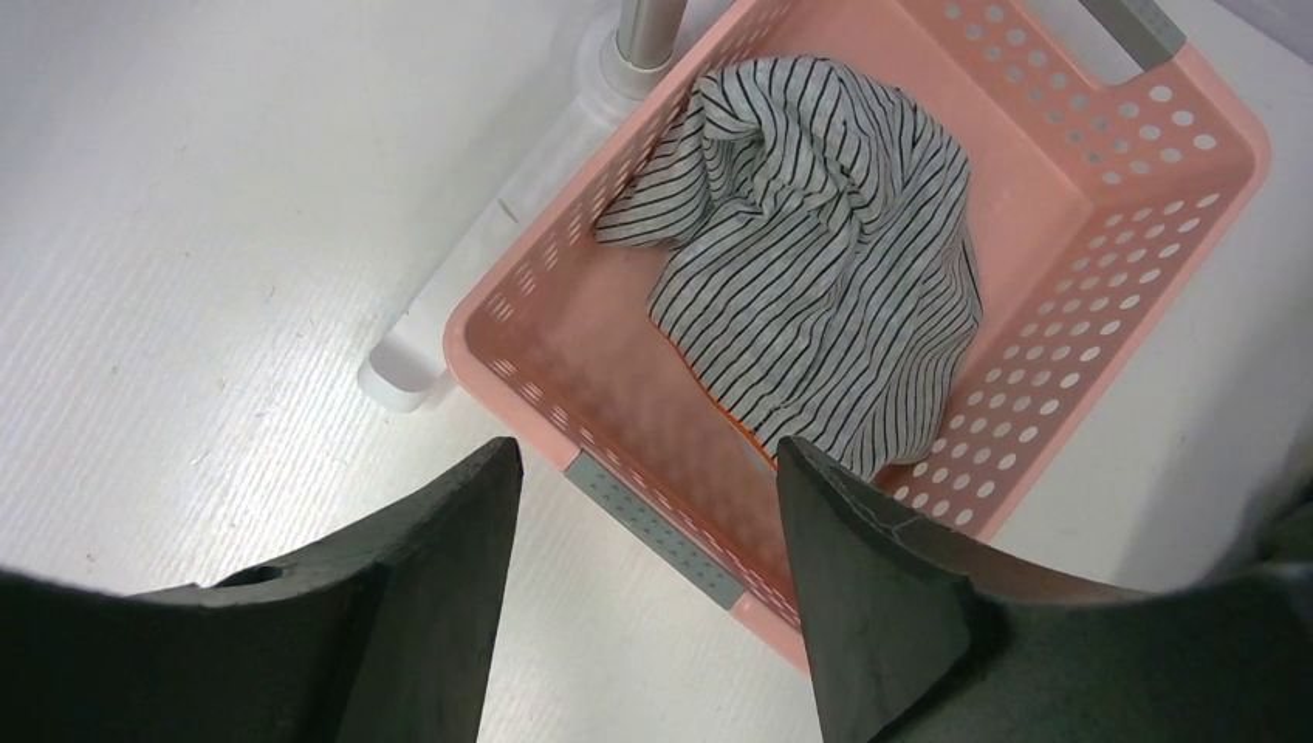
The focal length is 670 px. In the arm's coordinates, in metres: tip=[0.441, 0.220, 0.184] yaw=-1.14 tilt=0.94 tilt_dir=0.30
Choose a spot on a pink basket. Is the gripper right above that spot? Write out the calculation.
Pink basket: pixel (1193, 140)
Where the gripper would land: (588, 423)
Offset right in the image: about 0.260 m
Offset up in the image: about 0.126 m
Image right, in the arm's axes = (cos(yaw), sin(yaw)) = (cos(-1.14), sin(-1.14)) = (0.418, -0.909)
Image up, in the arm's axes = (-sin(yaw), cos(yaw)) = (0.909, 0.418)
Move = offset right * image right + offset up * image up = 0.260 * (0.418, -0.909) + 0.126 * (0.909, 0.418) = (0.223, -0.184) m
New position = tip + move = (0.441, 0.220) + (0.223, -0.184) = (0.664, 0.036) m
Distance to move = sqrt(0.223^2 + (-0.184)^2) = 0.289 m
Lined up (within 0.02 m)? 0.289 >= 0.02, so no
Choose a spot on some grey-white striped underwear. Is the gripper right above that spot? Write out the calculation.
Grey-white striped underwear: pixel (821, 263)
Where the gripper would land: (588, 423)
Offset right in the image: about 0.087 m
Offset up in the image: about 0.065 m
Image right, in the arm's axes = (cos(yaw), sin(yaw)) = (cos(-1.14), sin(-1.14)) = (0.418, -0.909)
Image up, in the arm's axes = (-sin(yaw), cos(yaw)) = (0.909, 0.418)
Move = offset right * image right + offset up * image up = 0.087 * (0.418, -0.909) + 0.065 * (0.909, 0.418) = (0.095, -0.052) m
New position = tip + move = (0.441, 0.220) + (0.095, -0.052) = (0.536, 0.168) m
Distance to move = sqrt(0.095^2 + (-0.052)^2) = 0.108 m
Lined up (within 0.02 m)? 0.108 >= 0.02, so no
